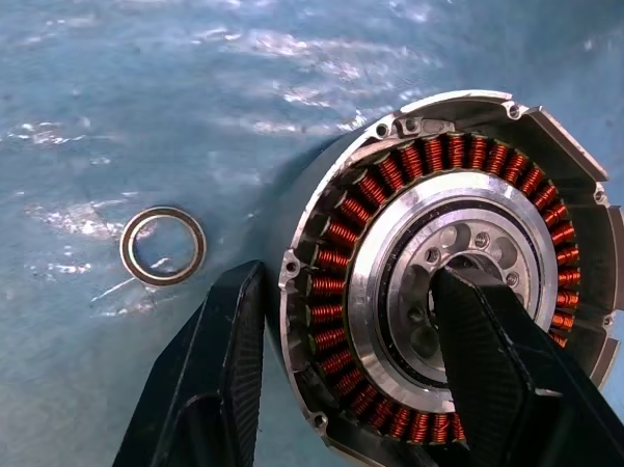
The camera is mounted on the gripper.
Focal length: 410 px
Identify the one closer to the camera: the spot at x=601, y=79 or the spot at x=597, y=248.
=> the spot at x=597, y=248
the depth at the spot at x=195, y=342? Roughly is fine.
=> 7 cm
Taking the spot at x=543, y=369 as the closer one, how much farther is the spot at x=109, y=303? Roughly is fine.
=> 4 cm
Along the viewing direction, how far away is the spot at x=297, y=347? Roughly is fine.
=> 10 cm
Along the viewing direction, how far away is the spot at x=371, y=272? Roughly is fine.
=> 10 cm
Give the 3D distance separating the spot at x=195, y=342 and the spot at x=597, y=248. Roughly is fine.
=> 11 cm
